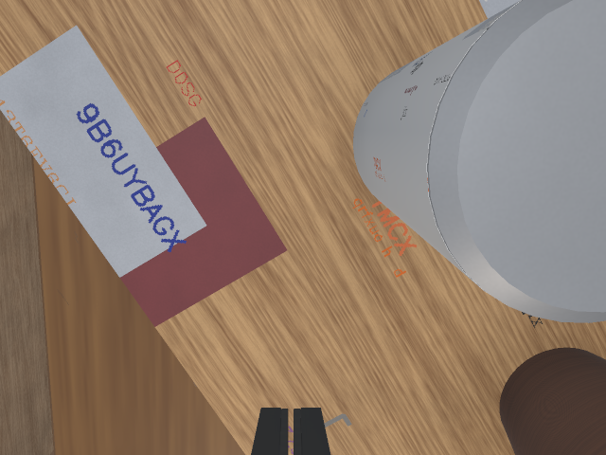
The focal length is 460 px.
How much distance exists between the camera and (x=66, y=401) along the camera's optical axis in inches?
8.91

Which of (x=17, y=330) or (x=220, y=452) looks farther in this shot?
(x=17, y=330)

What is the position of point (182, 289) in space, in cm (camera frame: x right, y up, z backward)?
(-5.7, -2.9, -21.5)

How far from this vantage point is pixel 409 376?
0.226 m

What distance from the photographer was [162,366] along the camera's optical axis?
22.3cm

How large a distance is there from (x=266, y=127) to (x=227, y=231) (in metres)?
0.050

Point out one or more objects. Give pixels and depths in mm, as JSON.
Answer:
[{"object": "can", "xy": [551, 154], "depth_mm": 83}]

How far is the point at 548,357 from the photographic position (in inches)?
8.56

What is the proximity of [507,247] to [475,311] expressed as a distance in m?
0.145

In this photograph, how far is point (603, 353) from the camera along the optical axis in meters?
0.226

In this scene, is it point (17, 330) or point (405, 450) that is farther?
point (17, 330)

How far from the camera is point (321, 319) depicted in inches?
8.63

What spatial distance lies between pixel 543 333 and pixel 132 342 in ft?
0.649

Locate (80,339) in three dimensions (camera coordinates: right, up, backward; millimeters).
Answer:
(-106, -54, -219)

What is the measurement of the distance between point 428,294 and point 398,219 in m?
0.039

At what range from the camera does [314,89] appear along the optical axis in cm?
19.7

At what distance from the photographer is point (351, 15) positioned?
0.191 meters

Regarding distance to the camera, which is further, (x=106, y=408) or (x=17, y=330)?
(x=17, y=330)
